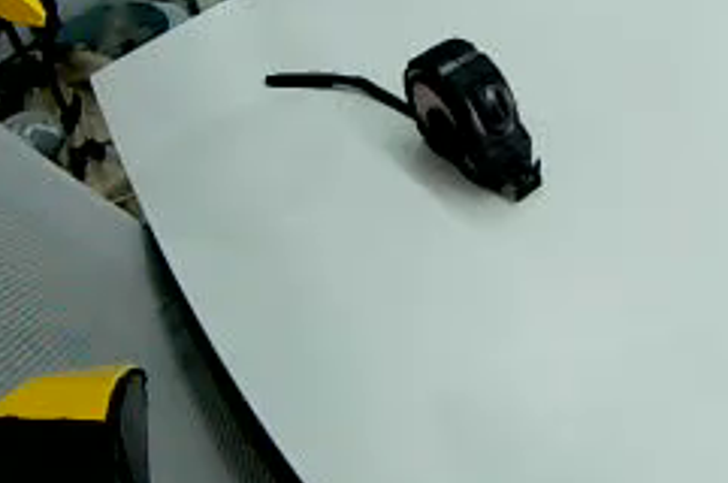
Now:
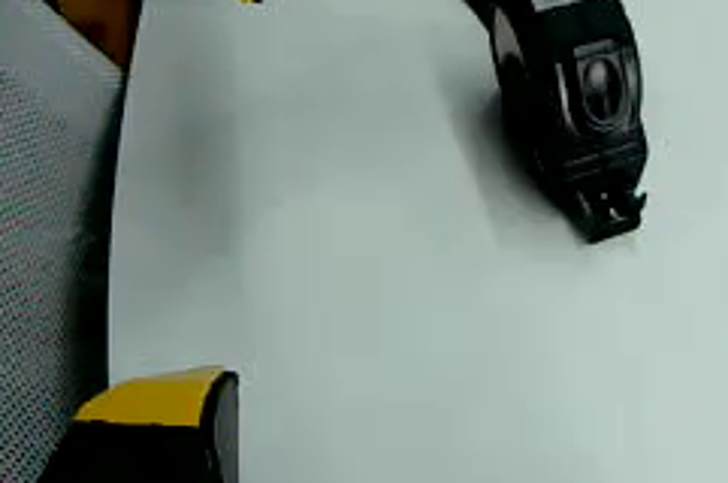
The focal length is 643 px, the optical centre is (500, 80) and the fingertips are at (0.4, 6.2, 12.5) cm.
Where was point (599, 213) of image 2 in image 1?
[516, 183]
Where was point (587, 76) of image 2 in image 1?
[485, 100]
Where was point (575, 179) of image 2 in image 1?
[497, 166]
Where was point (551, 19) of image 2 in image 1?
[453, 77]
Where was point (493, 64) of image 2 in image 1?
[415, 123]
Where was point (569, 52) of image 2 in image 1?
[472, 90]
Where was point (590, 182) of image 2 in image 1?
[505, 165]
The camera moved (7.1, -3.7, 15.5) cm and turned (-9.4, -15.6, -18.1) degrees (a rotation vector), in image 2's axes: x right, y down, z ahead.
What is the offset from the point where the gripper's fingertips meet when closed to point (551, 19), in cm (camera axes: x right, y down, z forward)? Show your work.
Same point in image 1: (453, 77)
Lens distortion: small
Without the rotation = (453, 77) rotated by (9.4, 15.6, 18.1) degrees = (648, -16)
Disparity in x = 648 − 551 = 97 px
Pixels from centre = 648 − 500 = 148 px
Depth = (focal length × move right − pixels from centre × move ahead) ÷ disparity = (643 × 7.1 − 148 × 15.5) ÷ 97 = (4565.3 − 2294) ÷ 97 = 2271.3 ÷ 97 = 23.4 cm
Right of the camera = (x − centre x) × depth ÷ focal length = (551 − 500) × 23.4 ÷ 643 = 1.9 cm
Down from the camera = (y − centre y) × depth ÷ focal length = (19 − 80) × 23.4 ÷ 643 = -2.2 cm
From the fingertips = (right, down, depth) − fingertips = (1.9, -2.2, 23.4) − (0.4, 6.2, 12.5) = (1.5, -8.4, 10.9) cm
Between the fingers? no
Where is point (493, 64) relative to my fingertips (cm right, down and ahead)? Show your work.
Same point in image 1: (415, 123)
Lens distortion: small
Without the rotation = (415, 123) rotated by (9.4, 15.6, 18.1) degrees = (596, 17)
Disparity in x = 596 − 493 = 103 px
Pixels from centre = 596 − 500 = 96 px
Depth = (focal length × move right − pixels from centre × move ahead) ÷ disparity = (643 × 7.1 − 96 × 15.5) ÷ 103 = (4565.3 − 1488) ÷ 103 = 3077.3 ÷ 103 = 29.9 cm
Right of the camera = (x − centre x) × depth ÷ focal length = (493 − 500) × 29.9 ÷ 643 = -0.3 cm
Down from the camera = (y − centre y) × depth ÷ focal length = (64 − 80) × 29.9 ÷ 643 = -0.7 cm
From the fingertips = (right, down, depth) − fingertips = (-0.3, -0.7, 29.9) − (0.4, 6.2, 12.5) = (-0.7, -6.9, 17.4) cm
Between the fingers? no
